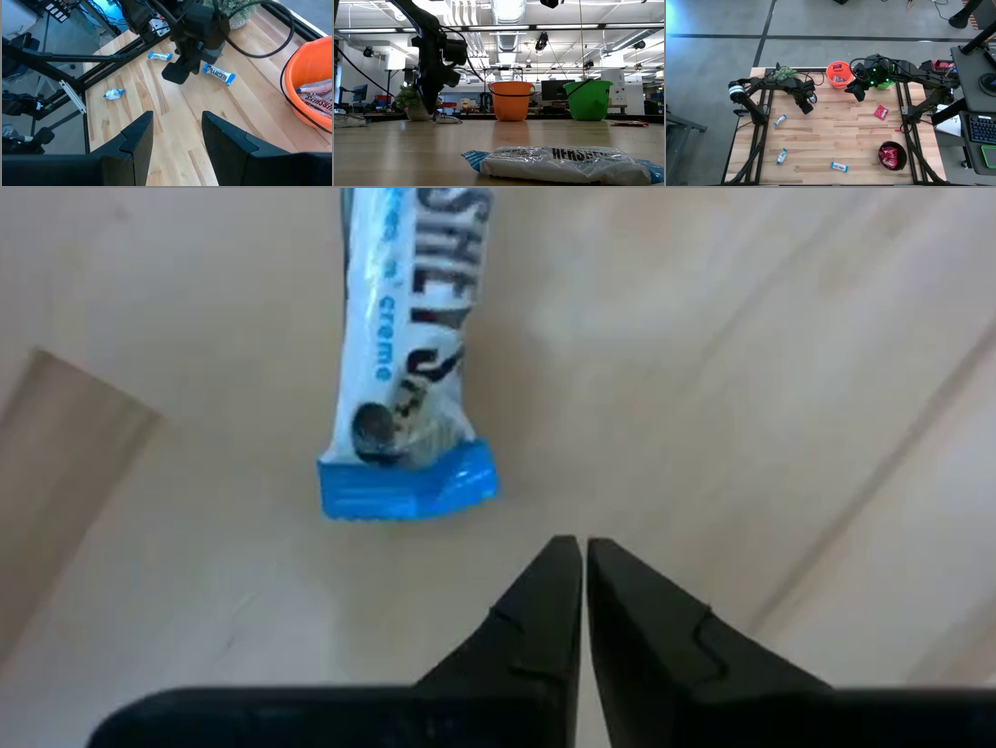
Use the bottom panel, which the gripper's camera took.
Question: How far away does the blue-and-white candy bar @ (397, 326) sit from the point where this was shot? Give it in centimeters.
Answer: 9.2

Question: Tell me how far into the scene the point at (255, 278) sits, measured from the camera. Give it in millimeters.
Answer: 109

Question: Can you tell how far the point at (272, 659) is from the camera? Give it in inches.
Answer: 5.3

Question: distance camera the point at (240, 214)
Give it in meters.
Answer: 0.105

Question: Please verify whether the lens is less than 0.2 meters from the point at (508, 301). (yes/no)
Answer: Yes

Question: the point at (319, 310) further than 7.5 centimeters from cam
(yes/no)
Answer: Yes

